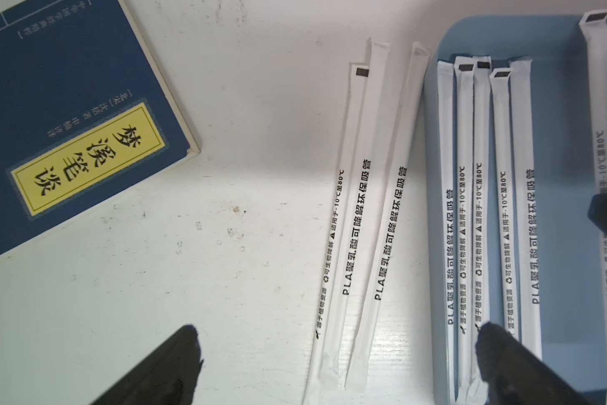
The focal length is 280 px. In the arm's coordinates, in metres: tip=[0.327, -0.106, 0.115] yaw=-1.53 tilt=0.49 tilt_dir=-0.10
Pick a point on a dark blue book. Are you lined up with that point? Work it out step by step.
Dark blue book: at (49, 116)
Going straight down, the gripper lands at: (335, 259)
Gap right in the image ≈ -0.182 m
Gap up in the image ≈ 0.092 m
Image right, in the arm's axes = (cos(yaw), sin(yaw)) = (cos(-1.53), sin(-1.53)) = (0.041, -0.999)
Image up, in the arm's axes = (-sin(yaw), cos(yaw)) = (0.999, 0.041)
Move = gap right * image right + gap up * image up = -0.182 * (0.041, -0.999) + 0.092 * (0.999, 0.041) = (0.084, 0.186) m
Target = tip + move = (0.327, -0.106) + (0.084, 0.186) = (0.411, 0.080) m
Distance to move = sqrt(0.084^2 + 0.186^2) = 0.204 m
Lined up (within 0.02 m)? 0.204 >= 0.02, so no
